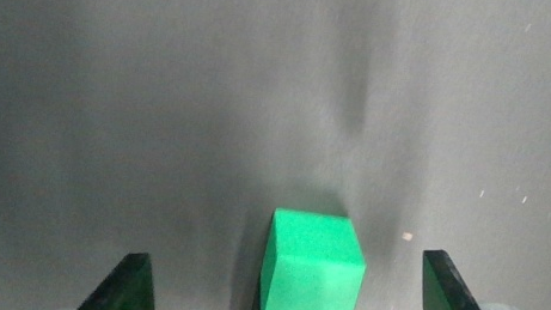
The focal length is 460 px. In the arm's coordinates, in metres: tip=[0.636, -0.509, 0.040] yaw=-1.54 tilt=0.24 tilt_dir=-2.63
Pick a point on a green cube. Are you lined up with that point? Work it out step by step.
Green cube: at (312, 269)
Spot straight below the gripper: (288, 274)
Offset right in the image ≈ 0.009 m
Offset up in the image ≈ 0.001 m
Image right, in the arm's axes = (cos(yaw), sin(yaw)) = (cos(-1.54), sin(-1.54)) = (0.031, -1.000)
Image up, in the arm's axes = (-sin(yaw), cos(yaw)) = (1.000, 0.031)
Move = offset right · image right + offset up · image up = 0.009 · (0.031, -1.000) + 0.001 · (1.000, 0.031) = (0.001, -0.009) m
Target = tip + move = (0.636, -0.509) + (0.001, -0.009) = (0.637, -0.518) m
Length of the move = √(0.001² + (-0.009)²) = 0.009 m
Lined up (within 0.02 m)? 0.009 < 0.02, so yes
